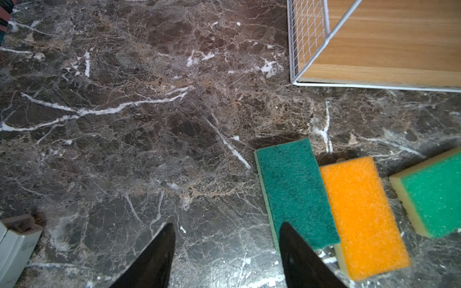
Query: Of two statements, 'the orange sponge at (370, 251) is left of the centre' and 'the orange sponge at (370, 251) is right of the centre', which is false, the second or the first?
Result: The first.
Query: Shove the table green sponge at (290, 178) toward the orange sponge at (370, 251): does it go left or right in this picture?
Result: Right.
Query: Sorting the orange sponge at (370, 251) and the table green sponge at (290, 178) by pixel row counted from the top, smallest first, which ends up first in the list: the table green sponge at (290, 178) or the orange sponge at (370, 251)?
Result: The table green sponge.
